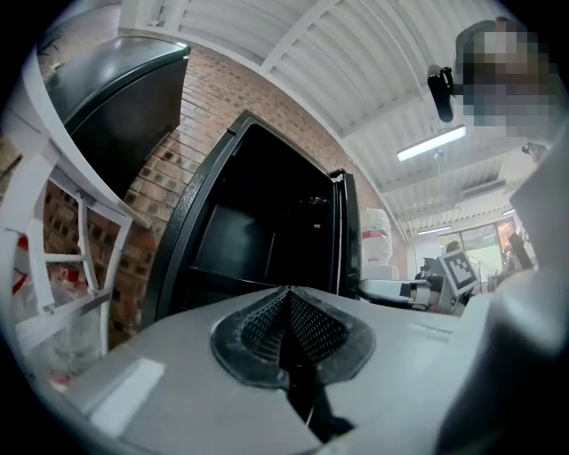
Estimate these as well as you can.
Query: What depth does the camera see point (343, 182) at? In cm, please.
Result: Looks like 40.4 centimeters.
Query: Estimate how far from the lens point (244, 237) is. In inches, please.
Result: I'd estimate 20.8 inches.
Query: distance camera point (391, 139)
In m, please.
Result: It's 1.606 meters away.
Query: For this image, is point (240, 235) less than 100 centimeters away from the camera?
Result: yes
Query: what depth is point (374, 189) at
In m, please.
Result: Maybe 2.234 meters.
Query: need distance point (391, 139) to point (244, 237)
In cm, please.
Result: About 258.1 centimeters.
